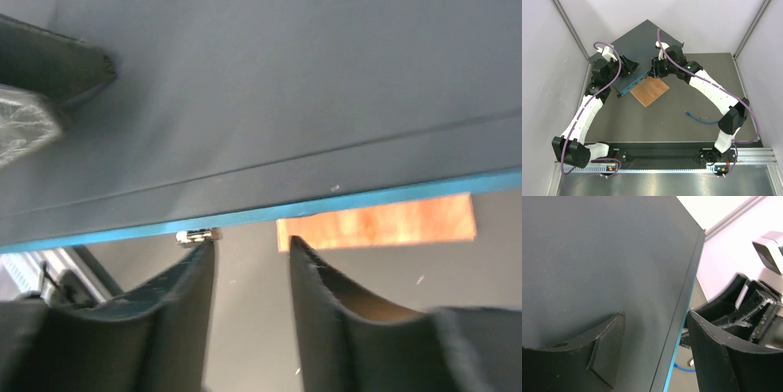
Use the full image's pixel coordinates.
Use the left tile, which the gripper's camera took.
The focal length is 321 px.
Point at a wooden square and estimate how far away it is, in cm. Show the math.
Pixel: (375, 225)
Endpoints: (277, 243), (474, 215)
Apparent size = sqrt((474 - 277)^2 + (243 - 215)^2) = 199 px
True size ≈ 22.8 cm
Distance from the camera = focal length * true size / apparent size = 321 * 22.8 / 199 = 36.8 cm
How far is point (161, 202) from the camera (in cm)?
13.8
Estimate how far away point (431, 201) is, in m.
0.357
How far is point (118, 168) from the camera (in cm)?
14.9
